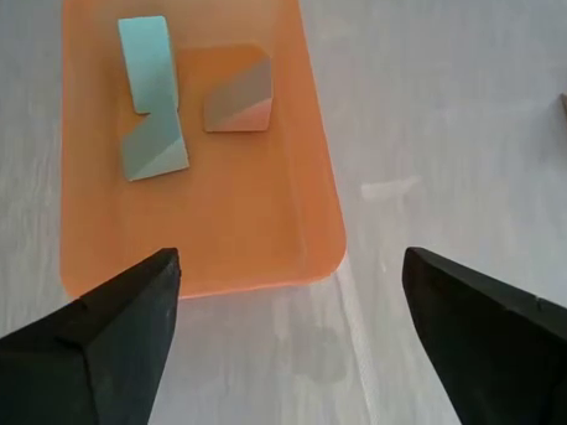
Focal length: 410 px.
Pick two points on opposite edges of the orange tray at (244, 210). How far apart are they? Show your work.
Actual span: about 12.5 cm
Opposite edges: (62, 138), (323, 138)
Span in pixels = 323 - 62 = 261 px
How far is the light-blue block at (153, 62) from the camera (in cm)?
25.0
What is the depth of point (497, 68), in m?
0.285
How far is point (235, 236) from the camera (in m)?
0.247
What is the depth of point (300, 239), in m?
0.247
